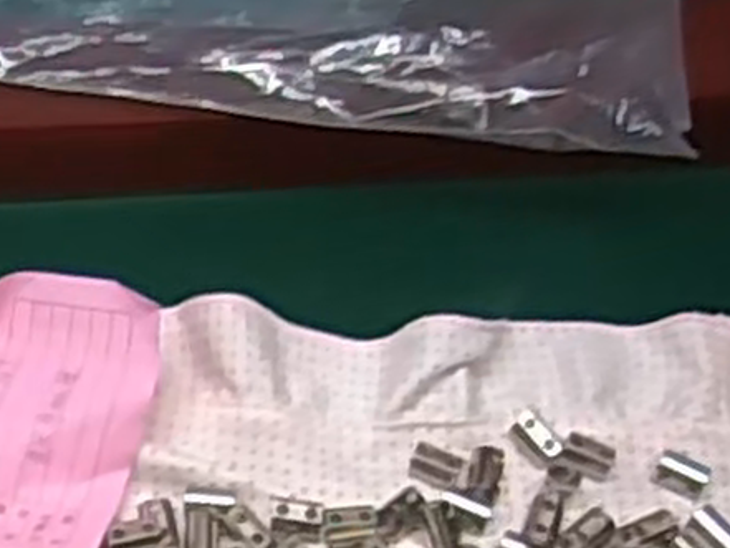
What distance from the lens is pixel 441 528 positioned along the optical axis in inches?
14.56

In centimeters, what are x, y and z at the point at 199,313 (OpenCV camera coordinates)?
(-5.0, 1.2, 39.9)

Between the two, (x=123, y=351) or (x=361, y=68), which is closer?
(x=123, y=351)

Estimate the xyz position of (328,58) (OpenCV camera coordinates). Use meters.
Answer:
(-0.012, -0.068, 0.415)

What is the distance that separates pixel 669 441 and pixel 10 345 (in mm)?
197

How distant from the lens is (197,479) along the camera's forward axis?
1.221ft

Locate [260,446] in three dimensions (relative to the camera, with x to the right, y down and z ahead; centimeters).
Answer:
(-3.0, 5.0, 38.1)

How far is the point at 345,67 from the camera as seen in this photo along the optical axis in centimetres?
41.7

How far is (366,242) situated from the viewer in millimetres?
511

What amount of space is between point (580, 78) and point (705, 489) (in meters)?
0.13

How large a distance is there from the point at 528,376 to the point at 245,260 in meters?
0.13

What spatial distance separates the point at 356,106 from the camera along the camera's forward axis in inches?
16.15

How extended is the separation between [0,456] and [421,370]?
0.12 m

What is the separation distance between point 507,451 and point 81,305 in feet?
0.43

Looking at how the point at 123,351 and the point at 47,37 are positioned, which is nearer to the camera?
the point at 123,351

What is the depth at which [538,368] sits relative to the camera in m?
0.41

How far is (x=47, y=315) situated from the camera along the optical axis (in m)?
0.38

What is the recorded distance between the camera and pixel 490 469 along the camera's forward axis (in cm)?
38.4

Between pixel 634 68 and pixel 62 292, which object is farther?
pixel 634 68

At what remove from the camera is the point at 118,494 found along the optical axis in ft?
1.21

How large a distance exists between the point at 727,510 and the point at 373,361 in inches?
4.36
